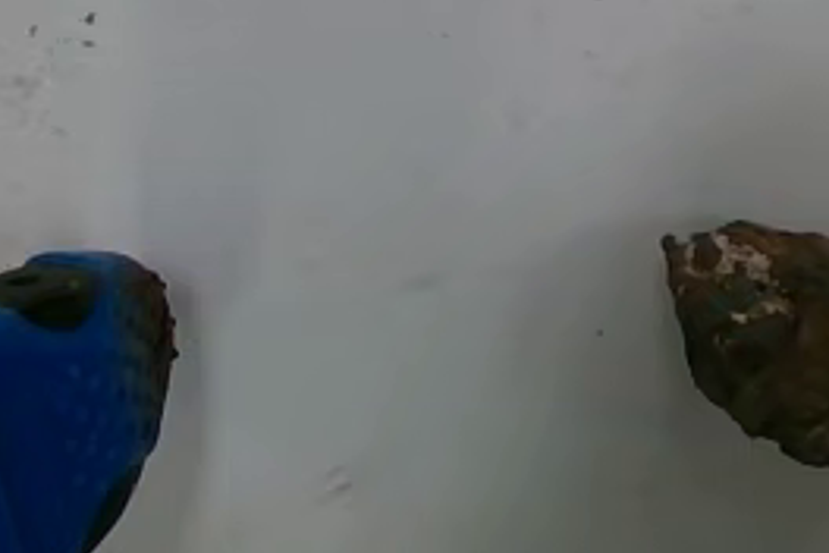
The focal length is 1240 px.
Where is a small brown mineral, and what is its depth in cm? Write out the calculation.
Pixel: (808, 334)
Edges: (790, 454), (797, 234)
Span in pixels = sqrt((797 - 790)**2 + (454 - 234)**2) = 220 px
Actual span ~ 1.8 cm
Distance from the camera = focal length * actual span / span in pixels = 1240 * 1.8 / 220 = 10.1 cm
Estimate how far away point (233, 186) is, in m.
0.12
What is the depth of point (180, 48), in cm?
11.0
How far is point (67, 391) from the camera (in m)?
0.10
